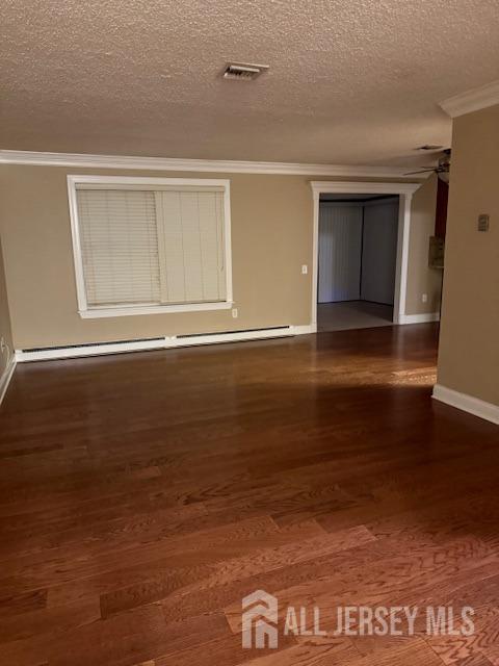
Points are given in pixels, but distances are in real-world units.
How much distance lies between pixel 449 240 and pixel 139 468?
117 inches

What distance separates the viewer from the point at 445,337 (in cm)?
381

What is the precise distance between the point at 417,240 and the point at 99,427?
576 cm

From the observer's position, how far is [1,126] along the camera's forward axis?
12.5 feet

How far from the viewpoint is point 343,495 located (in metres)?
2.51

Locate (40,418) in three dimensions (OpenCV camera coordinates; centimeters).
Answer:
(-174, 71, 371)

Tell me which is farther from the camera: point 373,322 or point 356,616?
point 373,322

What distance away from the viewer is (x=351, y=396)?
4113 mm

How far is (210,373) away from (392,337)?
9.71 feet

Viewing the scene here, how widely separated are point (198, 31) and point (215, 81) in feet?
2.18

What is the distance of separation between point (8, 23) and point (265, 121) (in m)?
2.17

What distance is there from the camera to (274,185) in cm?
621

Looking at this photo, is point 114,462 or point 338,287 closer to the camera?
point 114,462

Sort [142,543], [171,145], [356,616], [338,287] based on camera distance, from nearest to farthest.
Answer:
1. [356,616]
2. [142,543]
3. [171,145]
4. [338,287]

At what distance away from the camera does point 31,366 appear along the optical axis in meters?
5.21

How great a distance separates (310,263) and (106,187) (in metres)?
2.99

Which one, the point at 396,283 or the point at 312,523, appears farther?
the point at 396,283

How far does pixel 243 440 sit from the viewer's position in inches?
128

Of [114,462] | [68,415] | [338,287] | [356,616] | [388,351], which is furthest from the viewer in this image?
[338,287]

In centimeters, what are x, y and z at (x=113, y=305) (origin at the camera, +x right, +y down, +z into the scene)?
(-174, -35, 571)

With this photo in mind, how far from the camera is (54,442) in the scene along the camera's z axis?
3.26 meters

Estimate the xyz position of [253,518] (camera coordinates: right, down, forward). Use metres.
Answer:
(0.02, 0.96, 2.32)

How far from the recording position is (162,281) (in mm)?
5887
